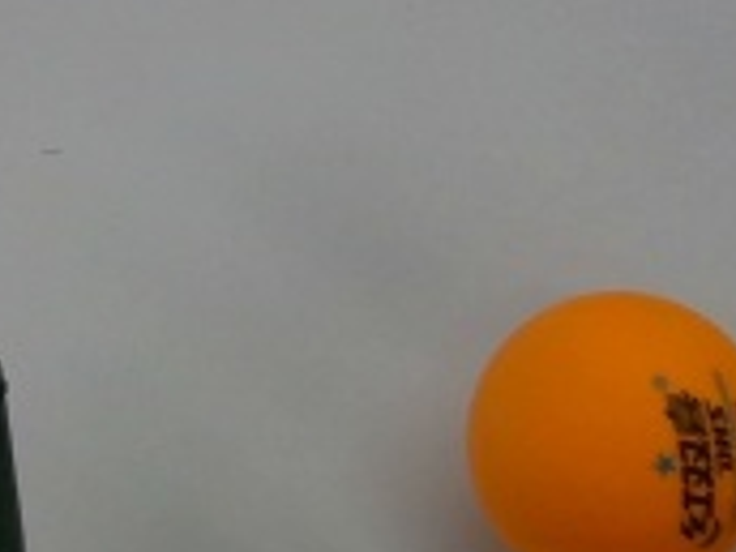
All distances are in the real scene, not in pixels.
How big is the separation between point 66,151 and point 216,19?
0.141 feet

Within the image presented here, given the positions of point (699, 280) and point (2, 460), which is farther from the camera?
point (699, 280)

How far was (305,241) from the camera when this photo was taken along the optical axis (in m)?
0.163

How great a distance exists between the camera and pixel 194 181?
0.561ft

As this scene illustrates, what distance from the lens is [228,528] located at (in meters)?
0.135

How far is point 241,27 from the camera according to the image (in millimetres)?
193

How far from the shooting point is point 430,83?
184 millimetres

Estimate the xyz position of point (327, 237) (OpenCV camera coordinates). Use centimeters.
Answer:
(-0.7, -0.7, 16.4)

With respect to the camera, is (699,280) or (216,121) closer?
(699,280)

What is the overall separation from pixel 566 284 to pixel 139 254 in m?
0.074

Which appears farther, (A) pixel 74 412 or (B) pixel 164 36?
(B) pixel 164 36

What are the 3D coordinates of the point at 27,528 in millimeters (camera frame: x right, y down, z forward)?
(-50, 37, 136)

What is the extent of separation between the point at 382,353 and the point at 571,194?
1.85 inches

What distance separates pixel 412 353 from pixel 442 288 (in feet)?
0.044

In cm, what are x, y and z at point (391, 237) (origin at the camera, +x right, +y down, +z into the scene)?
(0.4, -0.7, 16.4)

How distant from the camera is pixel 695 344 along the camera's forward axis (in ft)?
0.361

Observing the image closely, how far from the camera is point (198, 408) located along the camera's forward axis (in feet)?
0.479

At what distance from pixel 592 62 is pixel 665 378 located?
97 mm

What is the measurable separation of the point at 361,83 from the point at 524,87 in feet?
0.104

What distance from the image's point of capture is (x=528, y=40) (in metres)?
0.190

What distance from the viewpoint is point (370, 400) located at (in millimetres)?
147

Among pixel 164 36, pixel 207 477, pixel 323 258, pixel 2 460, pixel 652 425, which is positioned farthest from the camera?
pixel 164 36

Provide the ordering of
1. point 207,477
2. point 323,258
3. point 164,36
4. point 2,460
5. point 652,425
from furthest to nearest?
point 164,36 > point 323,258 > point 207,477 > point 652,425 > point 2,460
